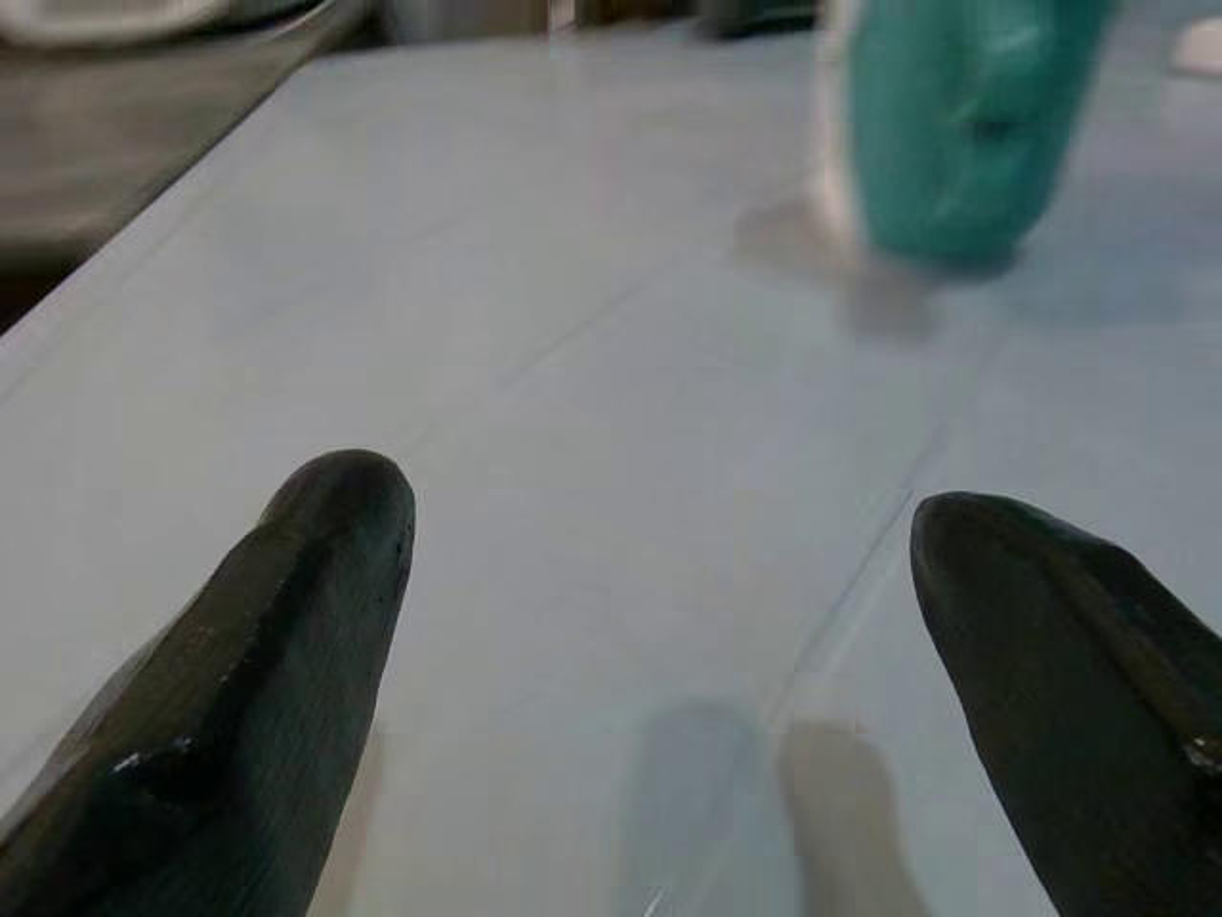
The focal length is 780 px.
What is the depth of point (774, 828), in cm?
12.3
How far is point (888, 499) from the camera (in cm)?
18.0
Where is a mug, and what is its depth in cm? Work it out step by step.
Position in the image: (951, 96)
Opposite edges: (820, 129), (1072, 129)
Size in the image = 1072 - 820 = 252 px
True size ≈ 7.4 cm
Depth = focal length * true size / size in the image = 780 * 7.4 / 252 = 22.9 cm
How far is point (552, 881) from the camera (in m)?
0.118
